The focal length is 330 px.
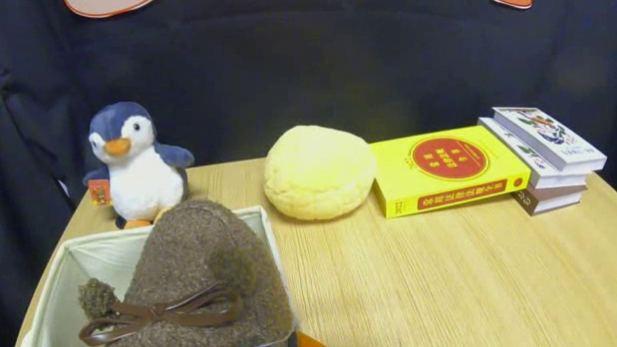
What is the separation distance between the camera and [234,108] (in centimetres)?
67.7

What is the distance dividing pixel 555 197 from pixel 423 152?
0.273 metres

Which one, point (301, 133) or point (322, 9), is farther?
point (322, 9)

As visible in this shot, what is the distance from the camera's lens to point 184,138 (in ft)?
2.318

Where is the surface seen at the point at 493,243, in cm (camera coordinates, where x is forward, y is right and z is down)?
(42.1, 27.8, 11.1)

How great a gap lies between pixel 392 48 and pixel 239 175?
1.426ft

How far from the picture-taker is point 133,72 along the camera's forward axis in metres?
0.606

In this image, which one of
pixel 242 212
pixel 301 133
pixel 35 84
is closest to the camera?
pixel 242 212

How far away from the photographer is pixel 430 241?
0.433 metres

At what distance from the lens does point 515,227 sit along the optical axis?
0.447 meters

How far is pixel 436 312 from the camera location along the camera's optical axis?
12.93 inches

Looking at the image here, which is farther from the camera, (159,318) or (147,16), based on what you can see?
(147,16)

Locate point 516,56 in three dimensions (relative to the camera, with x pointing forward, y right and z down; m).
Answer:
(0.653, 0.528, -0.351)

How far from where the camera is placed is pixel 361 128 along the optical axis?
734 millimetres

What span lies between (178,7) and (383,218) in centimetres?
58.4

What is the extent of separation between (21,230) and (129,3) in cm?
68.5

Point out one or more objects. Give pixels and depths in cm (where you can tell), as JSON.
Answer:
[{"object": "yellow book", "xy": [447, 171], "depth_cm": 49.7}, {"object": "brown fuzzy shoe", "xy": [192, 295]}, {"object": "wooden table", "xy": [481, 310], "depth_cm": 32.2}, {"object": "plush penguin", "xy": [136, 166], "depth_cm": 42.7}, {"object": "yellow round cushion", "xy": [319, 172], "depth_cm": 42.3}]

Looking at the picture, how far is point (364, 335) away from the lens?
0.308m
